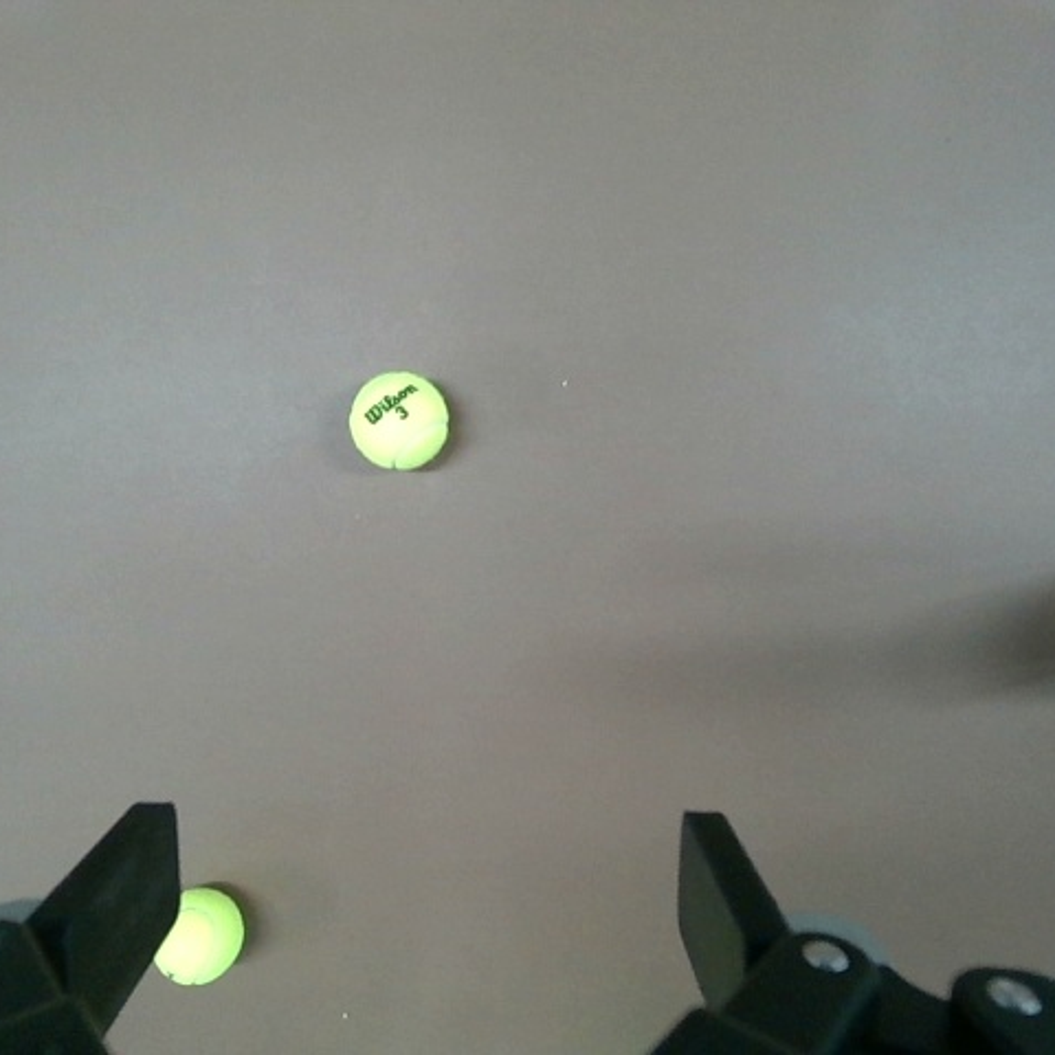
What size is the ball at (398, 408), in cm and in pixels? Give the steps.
Real size ≈ 6.6 cm
Endpoints: (398, 372), (398, 469)
Size in pixels = 469 − 372 = 97 px
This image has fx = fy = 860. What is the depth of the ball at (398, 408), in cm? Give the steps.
Depth = focal length × real size ÷ size in pixels = 860 × 6.6 ÷ 97 = 58.5 cm
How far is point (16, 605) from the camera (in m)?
0.660
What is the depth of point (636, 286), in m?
0.621
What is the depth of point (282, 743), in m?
0.663
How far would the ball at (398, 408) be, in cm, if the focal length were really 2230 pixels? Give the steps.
Depth = focal length × real size ÷ size in pixels = 2230 × 6.6 ÷ 97 = 151.7 cm
